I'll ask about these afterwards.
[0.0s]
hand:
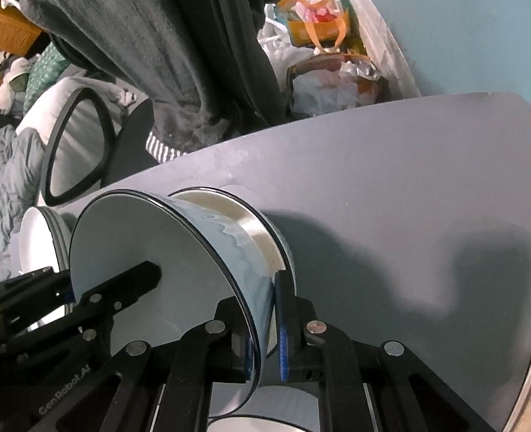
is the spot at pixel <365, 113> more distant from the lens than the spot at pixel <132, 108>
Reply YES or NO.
NO
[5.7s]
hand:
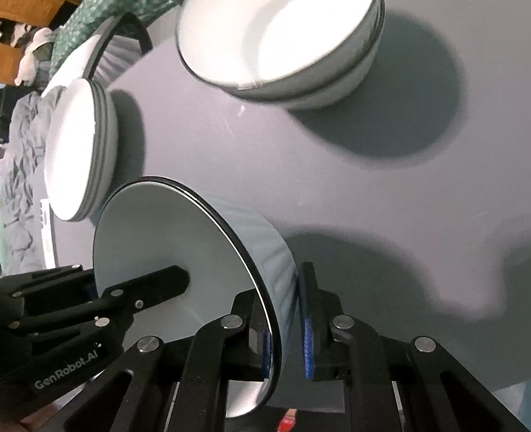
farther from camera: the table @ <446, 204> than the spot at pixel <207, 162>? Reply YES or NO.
NO
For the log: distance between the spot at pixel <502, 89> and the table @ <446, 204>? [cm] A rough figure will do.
11
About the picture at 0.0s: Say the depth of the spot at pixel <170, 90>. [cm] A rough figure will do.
35
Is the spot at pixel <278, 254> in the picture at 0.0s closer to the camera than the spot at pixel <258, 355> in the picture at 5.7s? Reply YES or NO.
NO
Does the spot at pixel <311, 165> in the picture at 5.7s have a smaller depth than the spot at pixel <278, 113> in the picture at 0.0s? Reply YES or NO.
YES
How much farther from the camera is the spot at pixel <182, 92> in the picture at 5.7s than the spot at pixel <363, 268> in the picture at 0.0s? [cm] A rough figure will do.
7
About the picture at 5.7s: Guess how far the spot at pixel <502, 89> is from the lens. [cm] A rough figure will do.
12
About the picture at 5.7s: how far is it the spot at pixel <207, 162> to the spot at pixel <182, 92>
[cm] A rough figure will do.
9
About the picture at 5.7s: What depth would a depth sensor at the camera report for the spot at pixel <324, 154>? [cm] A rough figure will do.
19
